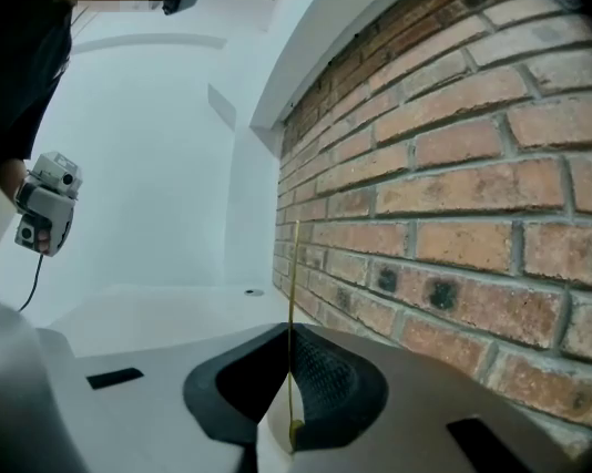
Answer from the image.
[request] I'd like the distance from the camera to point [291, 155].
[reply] 23.0 inches
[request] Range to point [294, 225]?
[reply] 20.3 inches
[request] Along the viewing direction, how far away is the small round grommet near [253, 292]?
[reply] 21.3 inches
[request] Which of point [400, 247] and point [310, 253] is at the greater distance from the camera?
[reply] Point [310, 253]
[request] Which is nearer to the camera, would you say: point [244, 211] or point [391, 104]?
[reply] Point [391, 104]
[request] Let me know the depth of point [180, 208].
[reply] 24.0 inches
